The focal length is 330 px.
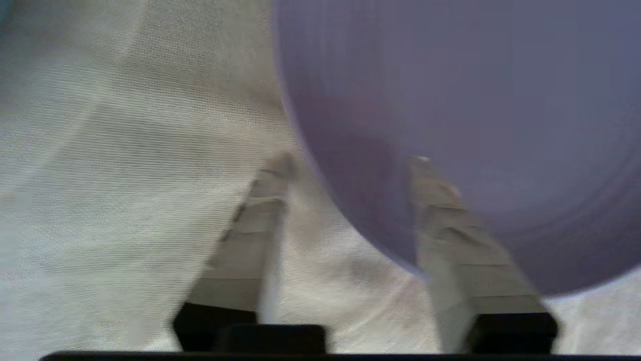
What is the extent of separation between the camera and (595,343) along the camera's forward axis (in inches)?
6.48
